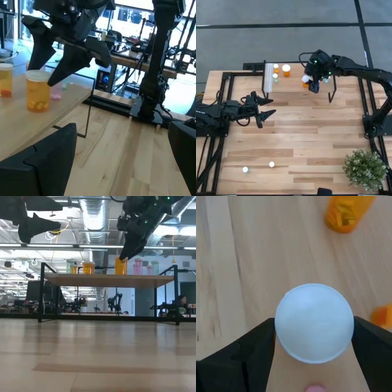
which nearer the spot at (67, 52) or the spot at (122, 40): the spot at (67, 52)
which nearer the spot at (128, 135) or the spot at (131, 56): the spot at (128, 135)
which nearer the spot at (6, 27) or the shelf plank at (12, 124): the shelf plank at (12, 124)
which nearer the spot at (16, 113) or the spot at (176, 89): the spot at (16, 113)
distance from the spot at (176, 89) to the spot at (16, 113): 3.8 meters
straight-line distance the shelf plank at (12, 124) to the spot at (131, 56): 2.1 meters
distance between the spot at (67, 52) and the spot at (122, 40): 3.5 meters
